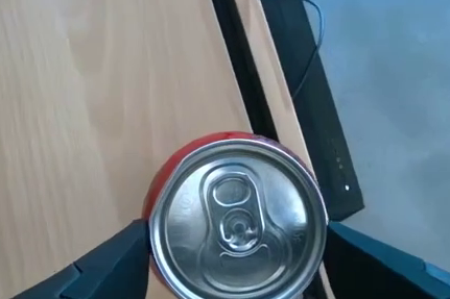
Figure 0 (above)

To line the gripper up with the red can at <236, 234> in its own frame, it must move 0.5 cm up.
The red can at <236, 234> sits 10.0 cm from the camera.
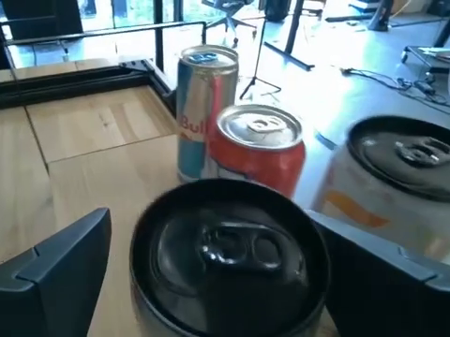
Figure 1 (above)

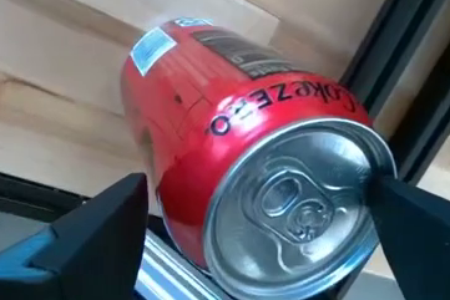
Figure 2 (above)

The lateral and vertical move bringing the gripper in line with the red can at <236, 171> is 0.9 cm left and 1.3 cm up.
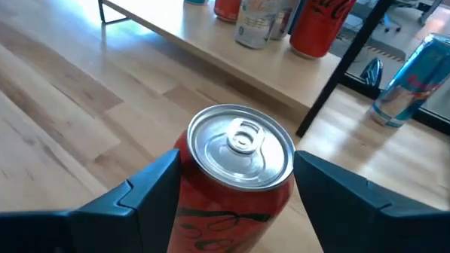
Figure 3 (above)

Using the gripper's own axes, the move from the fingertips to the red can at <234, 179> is 0.5 cm left, 0.0 cm down and 1.5 cm back.
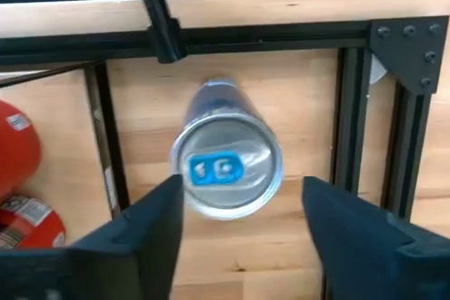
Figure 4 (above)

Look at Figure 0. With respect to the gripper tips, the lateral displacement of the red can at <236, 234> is 0.3 cm left.
